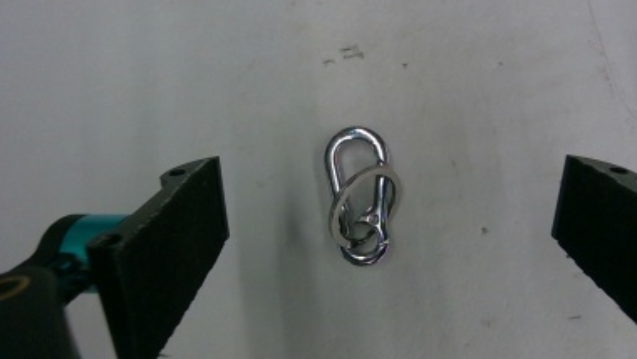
[request] What's the actual width across the shiny silver carabiner?
[A] 24 mm
[B] 11 mm
[reply] A
[request] What is the maximum extent of the shiny silver carabiner?
[A] 10 mm
[B] 29 mm
[C] 17 mm
[D] 50 mm
[reply] D
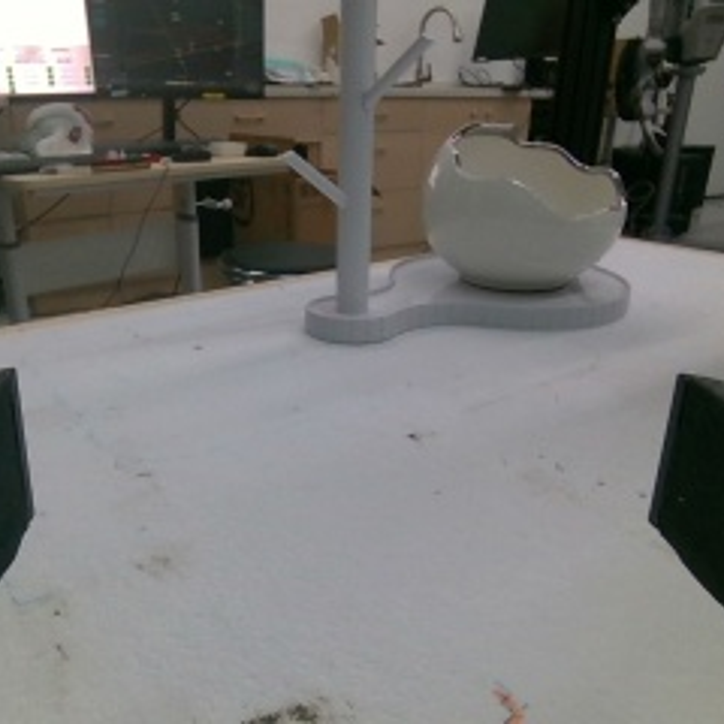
[request] What's the actual width across the bowl at (526, 209)?
[A] 70 mm
[B] 126 mm
[reply] B
